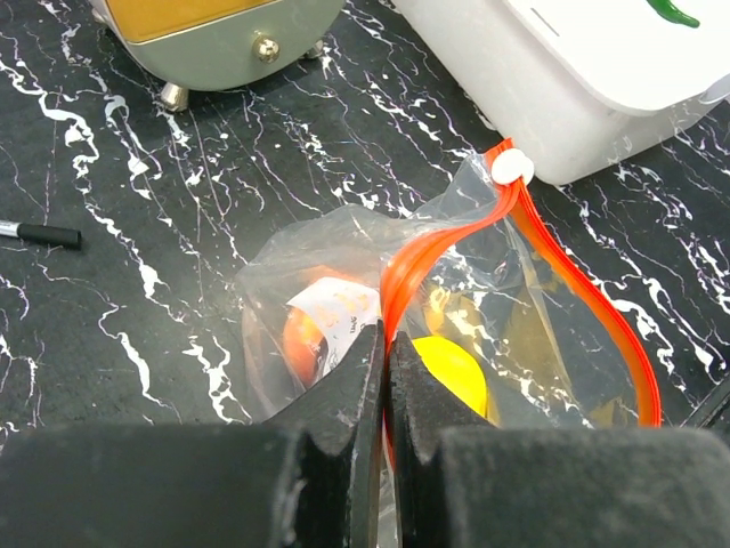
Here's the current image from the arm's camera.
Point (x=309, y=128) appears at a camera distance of 18.9 in.
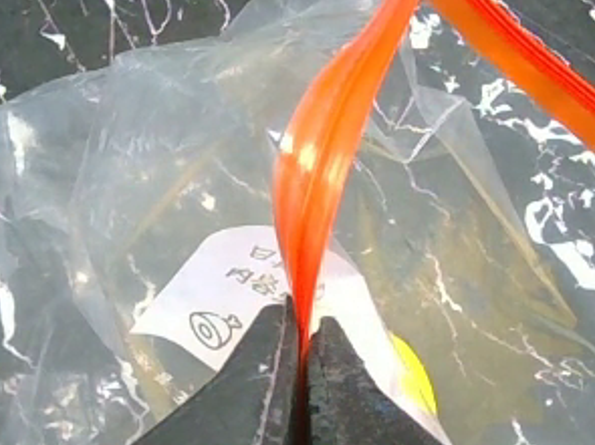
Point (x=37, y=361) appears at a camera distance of 13.3 in.
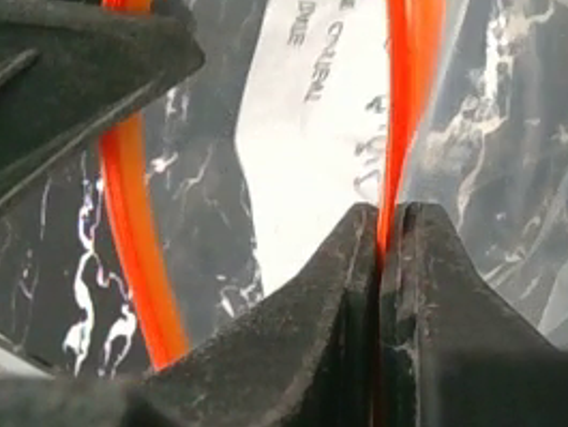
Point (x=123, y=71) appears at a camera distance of 8.3 in.
